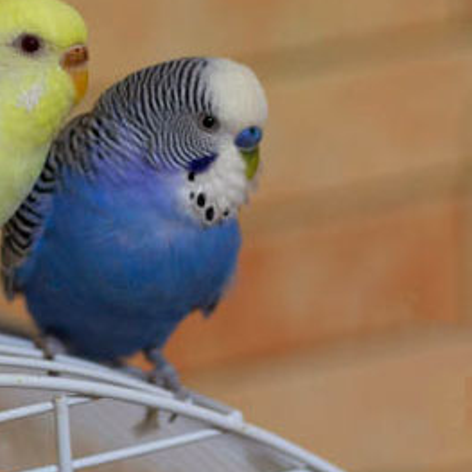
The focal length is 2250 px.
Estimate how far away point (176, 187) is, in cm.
49.4
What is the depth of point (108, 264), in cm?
50.7
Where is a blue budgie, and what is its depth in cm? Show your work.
Pixel: (140, 212)
Opposite edges: (61, 345), (223, 61)
Size in pixels = sqrt((223 - 61)**2 + (345 - 61)**2) = 327 px
Physical size ~ 7.3 cm
Depth = focal length * physical size / size in pixels = 2250 * 7.3 / 327 = 50.2 cm
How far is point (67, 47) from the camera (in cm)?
47.7
